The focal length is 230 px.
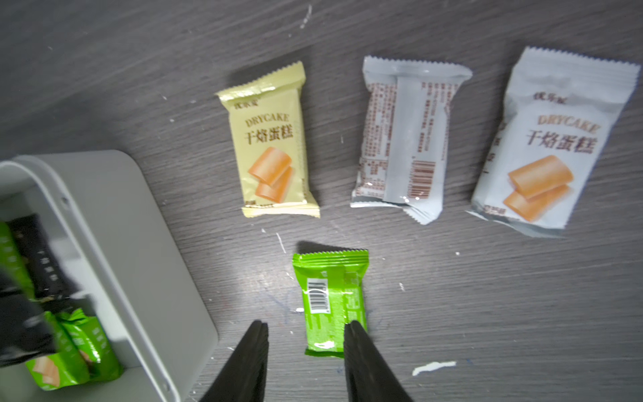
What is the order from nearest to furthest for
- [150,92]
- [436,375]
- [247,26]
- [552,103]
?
[552,103] < [247,26] < [150,92] < [436,375]

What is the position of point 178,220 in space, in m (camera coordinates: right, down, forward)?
(-0.109, 0.014, 0.183)

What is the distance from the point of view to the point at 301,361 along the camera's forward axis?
0.200 m

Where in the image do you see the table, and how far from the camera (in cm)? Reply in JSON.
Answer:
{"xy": [487, 313], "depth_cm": 16.1}

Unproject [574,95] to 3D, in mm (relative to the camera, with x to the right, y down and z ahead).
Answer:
(134, -51, 115)

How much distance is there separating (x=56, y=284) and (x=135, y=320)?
0.134m

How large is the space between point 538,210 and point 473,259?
4.6cm

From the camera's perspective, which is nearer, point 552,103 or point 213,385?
point 213,385

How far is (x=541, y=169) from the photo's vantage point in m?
0.121

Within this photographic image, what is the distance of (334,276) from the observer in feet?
0.527

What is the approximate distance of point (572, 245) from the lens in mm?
141

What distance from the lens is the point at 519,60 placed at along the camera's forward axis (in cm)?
11.6

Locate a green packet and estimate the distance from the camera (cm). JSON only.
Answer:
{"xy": [330, 299], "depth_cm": 16.1}

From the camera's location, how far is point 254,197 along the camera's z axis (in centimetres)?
15.0

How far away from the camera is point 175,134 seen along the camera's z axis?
0.539 ft

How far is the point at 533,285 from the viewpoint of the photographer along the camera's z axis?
15.1cm

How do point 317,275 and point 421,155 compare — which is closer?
point 421,155

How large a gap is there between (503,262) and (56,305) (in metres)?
0.370

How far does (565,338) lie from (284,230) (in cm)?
20.8

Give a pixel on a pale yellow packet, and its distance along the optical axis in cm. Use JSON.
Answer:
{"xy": [272, 143], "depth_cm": 14.0}
